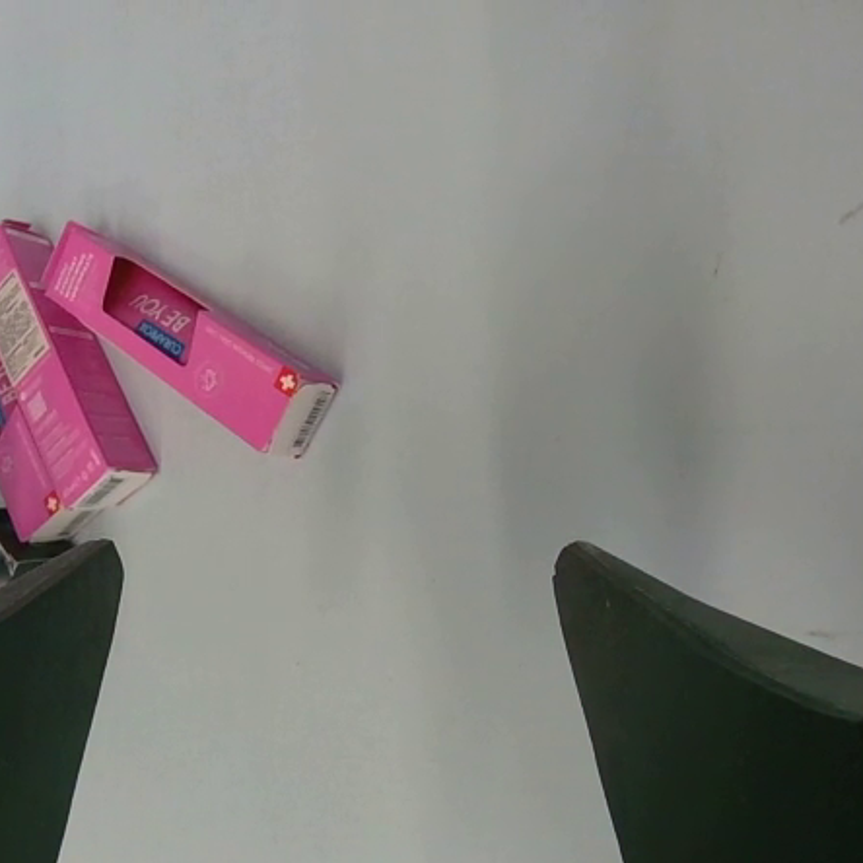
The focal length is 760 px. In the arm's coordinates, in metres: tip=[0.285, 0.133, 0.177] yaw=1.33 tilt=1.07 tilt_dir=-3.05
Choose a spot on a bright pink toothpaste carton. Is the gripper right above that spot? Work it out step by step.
Bright pink toothpaste carton: at (212, 358)
Spot straight below the gripper: (554, 547)
Error right in the picture ≈ -0.133 m
Error up in the picture ≈ 0.081 m
Picture right, in the arm's axes = (cos(yaw), sin(yaw)) = (cos(1.33), sin(1.33)) = (0.238, 0.971)
Picture up, in the arm's axes = (-sin(yaw), cos(yaw)) = (-0.971, 0.238)
Move = error right × picture right + error up × picture up = -0.133 × (0.238, 0.971) + 0.081 × (-0.971, 0.238) = (-0.110, -0.110) m
Goal = tip + move = (0.285, 0.133) + (-0.110, -0.110) = (0.175, 0.023) m
Distance to move = √((-0.110)² + (-0.110)²) = 0.156 m
Lined up (within 0.02 m)? 0.156 ≥ 0.02, so no
